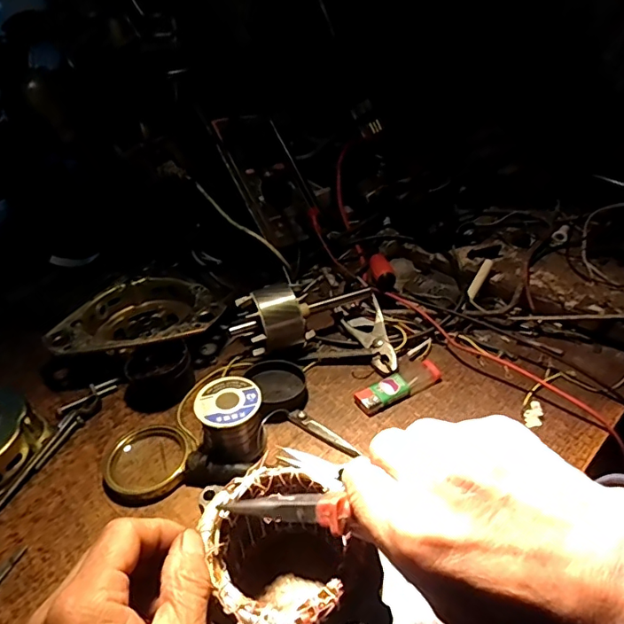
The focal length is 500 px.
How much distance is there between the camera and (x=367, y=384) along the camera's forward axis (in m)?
0.465

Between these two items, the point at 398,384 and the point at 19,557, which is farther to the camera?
the point at 398,384

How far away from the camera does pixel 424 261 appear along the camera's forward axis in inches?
23.19

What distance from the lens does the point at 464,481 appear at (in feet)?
0.642

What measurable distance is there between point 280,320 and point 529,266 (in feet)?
0.917

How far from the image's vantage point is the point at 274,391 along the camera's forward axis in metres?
0.456

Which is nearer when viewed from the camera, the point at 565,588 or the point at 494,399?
the point at 565,588

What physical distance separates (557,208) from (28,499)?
64.8 cm

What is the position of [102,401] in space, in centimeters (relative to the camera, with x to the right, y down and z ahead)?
(-19.5, 8.3, 46.2)

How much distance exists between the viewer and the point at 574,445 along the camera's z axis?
39.7cm

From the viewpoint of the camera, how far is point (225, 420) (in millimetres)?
375

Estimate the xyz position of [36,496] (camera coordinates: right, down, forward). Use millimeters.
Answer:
(-213, 143, 386)

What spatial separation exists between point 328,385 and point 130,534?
0.801 ft

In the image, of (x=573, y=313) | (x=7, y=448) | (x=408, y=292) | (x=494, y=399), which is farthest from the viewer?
(x=408, y=292)

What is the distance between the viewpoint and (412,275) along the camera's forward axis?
0.571 metres

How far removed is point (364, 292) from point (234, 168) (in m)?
0.224

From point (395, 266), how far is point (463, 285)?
0.080 m

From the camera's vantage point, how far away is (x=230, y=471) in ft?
1.256

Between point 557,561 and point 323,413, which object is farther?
point 323,413

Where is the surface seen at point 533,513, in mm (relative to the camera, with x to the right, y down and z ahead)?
(85, 77, 191)

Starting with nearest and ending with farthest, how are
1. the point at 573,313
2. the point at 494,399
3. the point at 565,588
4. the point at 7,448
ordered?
1. the point at 565,588
2. the point at 7,448
3. the point at 494,399
4. the point at 573,313

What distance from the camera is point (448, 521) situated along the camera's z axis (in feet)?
0.619

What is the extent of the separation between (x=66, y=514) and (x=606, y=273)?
0.551m
